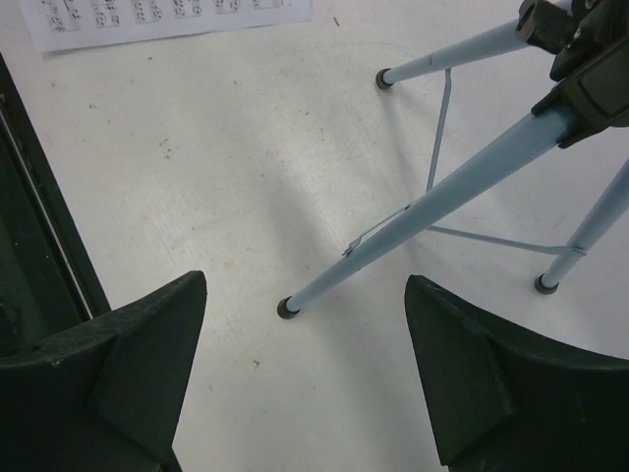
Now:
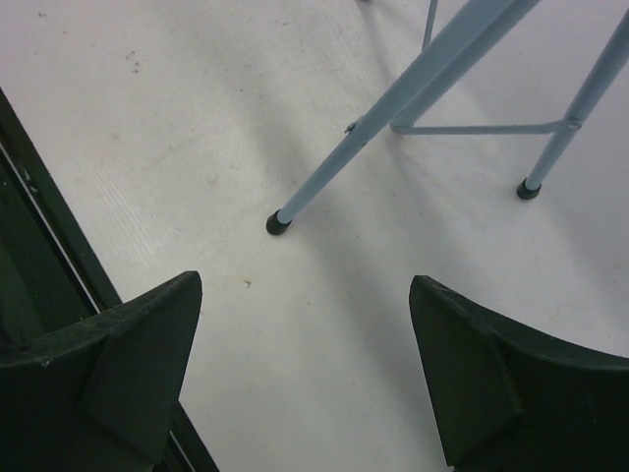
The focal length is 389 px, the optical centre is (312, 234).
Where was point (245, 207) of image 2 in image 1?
[258, 289]
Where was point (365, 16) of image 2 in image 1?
[384, 105]
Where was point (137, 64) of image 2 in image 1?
[169, 150]
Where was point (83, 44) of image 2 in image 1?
[123, 132]
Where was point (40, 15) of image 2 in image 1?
[91, 106]
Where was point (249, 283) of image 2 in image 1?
[257, 363]
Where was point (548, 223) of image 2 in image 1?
[568, 319]
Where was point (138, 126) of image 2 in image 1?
[165, 208]
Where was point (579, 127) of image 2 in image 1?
[584, 254]
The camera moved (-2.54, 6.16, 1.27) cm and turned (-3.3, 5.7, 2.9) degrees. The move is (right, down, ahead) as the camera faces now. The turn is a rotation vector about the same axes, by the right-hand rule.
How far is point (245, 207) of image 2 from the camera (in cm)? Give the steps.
In image 1: (258, 289)
Lens distortion: small
Without the rotation = (258, 289) rotated by (3.3, -5.7, -2.9) degrees = (221, 271)
Disparity in y = 271 - 207 = 64 px
Pixels from centre = 271 - 234 = 37 px
Depth = (focal length * move down - pixels from centre * move ahead) / disparity = (389 * 6.16 - 37 * 1.27) / 64 = (2396.24 - 46.99) / 64 = 2349.25 / 64 = 36.7 cm
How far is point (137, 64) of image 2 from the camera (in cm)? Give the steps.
In image 1: (169, 150)
Lens distortion: small
Without the rotation = (169, 150) rotated by (3.3, -5.7, -2.9) degrees = (116, 131)
Disparity in y = 131 - 64 = 67 px
Pixels from centre = 131 - 234 = -103 px
Depth = (focal length * move down - pixels from centre * move ahead) / disparity = (389 * 6.16 - (-103) * 1.27) / 67 = (2396.24 - (-130.81)) / 67 = 2527.05 / 67 = 37.7 cm
